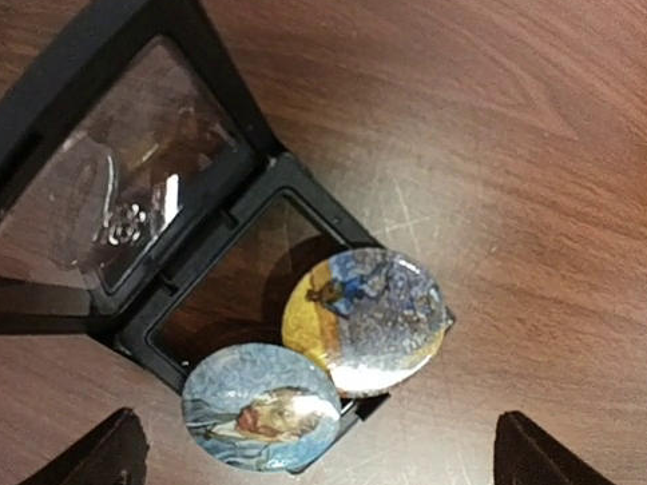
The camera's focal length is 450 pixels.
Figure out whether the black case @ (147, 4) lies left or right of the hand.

Left

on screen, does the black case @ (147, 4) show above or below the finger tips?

Above

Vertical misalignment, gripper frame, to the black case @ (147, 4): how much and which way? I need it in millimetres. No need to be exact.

89 mm up

